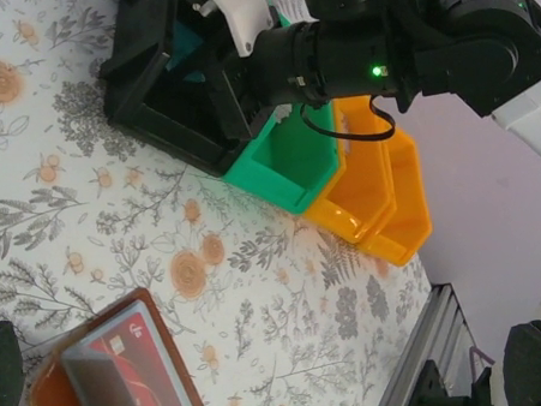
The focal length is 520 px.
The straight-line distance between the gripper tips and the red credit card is 10.9 inches.
